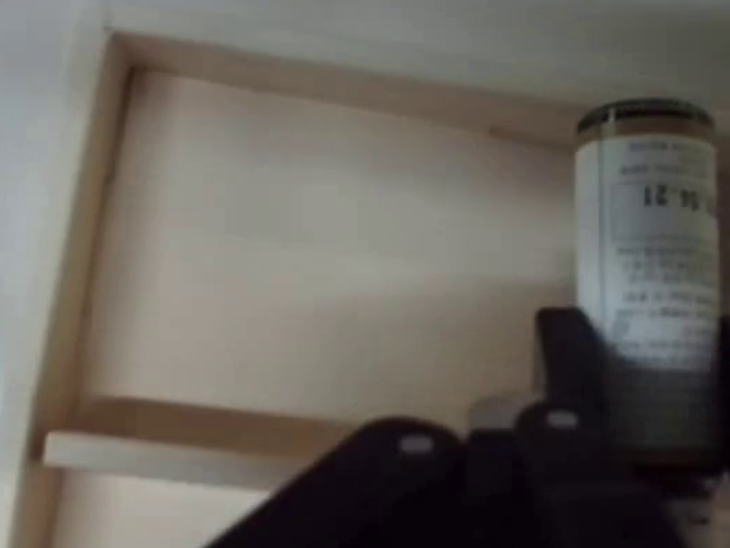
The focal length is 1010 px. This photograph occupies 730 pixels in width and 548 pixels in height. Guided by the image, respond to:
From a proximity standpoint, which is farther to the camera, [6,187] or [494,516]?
[6,187]

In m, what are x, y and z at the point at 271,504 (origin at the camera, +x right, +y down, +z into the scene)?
(-0.010, 0.025, 0.111)

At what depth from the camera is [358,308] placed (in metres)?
0.229

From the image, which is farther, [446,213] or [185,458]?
[446,213]

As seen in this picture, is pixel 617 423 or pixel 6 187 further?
pixel 6 187

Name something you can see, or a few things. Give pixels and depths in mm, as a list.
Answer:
- tiny cream-white cylindrical bottle [646, 235]: 159 mm
- thin wooden divider [164, 456]: 209 mm

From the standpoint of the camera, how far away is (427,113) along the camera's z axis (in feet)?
0.748

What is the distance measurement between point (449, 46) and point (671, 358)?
4.40 inches

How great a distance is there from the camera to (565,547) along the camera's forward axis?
0.310 feet

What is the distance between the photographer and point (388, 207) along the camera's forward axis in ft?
0.758

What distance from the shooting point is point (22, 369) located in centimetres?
21.4

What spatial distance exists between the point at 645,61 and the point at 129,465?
150 mm

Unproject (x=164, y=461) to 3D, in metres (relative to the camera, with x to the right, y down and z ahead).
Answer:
(-0.040, 0.038, 0.209)

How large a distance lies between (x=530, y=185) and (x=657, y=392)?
0.294 feet

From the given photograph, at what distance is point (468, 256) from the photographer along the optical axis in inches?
9.11

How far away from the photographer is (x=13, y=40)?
23.0 cm

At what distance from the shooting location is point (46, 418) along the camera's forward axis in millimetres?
213

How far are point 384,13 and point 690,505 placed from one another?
0.452 feet
